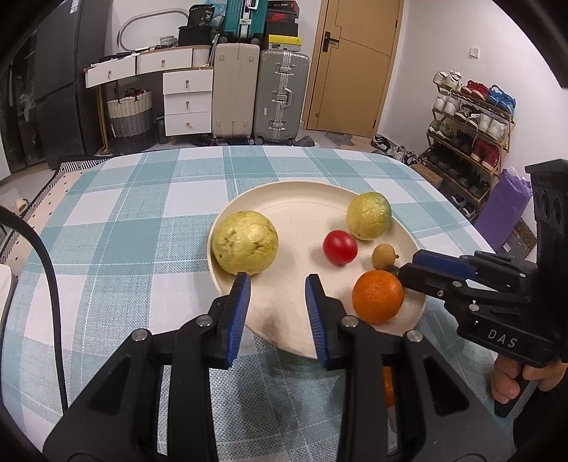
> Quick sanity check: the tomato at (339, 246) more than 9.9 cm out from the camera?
yes
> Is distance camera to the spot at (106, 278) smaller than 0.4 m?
yes
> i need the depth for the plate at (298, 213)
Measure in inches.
Around 10.9 in.
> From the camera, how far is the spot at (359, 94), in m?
I'd say 2.082 m.
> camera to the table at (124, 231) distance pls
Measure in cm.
Estimated at 22.5 cm.
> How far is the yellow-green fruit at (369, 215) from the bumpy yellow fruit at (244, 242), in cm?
Best guess: 14.4 cm.
